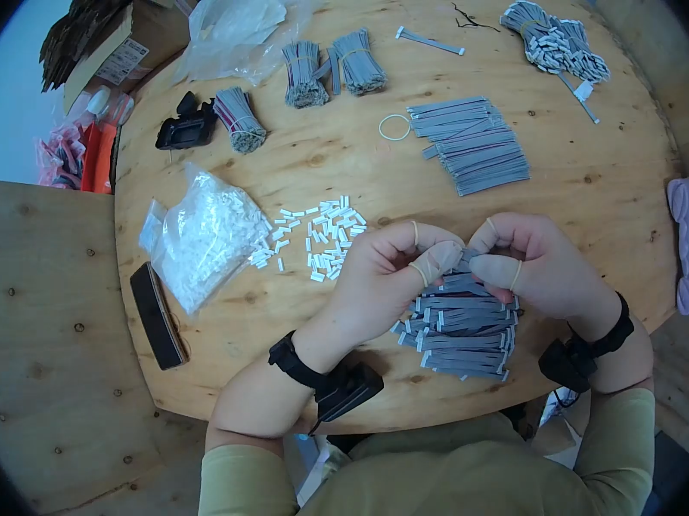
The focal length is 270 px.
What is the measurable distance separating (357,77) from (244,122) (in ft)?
0.44

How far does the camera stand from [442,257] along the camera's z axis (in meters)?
0.18

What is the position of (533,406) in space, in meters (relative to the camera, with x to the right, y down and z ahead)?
(0.607, 0.487, 0.588)

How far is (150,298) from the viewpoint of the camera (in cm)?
31.5

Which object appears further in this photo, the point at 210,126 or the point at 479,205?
the point at 210,126

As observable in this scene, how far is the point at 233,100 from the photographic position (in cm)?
25.6

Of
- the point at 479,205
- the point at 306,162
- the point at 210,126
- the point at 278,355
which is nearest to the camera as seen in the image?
the point at 278,355

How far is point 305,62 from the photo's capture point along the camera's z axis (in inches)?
9.20

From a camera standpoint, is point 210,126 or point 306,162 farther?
point 210,126

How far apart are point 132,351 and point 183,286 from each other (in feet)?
0.90

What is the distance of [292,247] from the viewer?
0.28 m

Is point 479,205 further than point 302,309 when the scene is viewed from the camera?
No

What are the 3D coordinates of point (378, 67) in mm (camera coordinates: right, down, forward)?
(35, -197, 221)

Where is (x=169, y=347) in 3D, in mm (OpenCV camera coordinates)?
(-255, 132, 309)

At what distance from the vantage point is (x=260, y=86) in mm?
288

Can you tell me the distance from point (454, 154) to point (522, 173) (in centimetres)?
7.8

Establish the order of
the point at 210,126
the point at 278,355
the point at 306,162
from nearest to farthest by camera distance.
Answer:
1. the point at 278,355
2. the point at 306,162
3. the point at 210,126

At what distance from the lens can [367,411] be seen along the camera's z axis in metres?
0.27

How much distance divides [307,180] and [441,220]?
0.472ft

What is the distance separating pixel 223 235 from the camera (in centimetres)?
26.1

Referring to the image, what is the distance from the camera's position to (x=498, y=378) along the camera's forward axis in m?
0.23

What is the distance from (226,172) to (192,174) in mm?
49

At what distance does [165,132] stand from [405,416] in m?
0.52
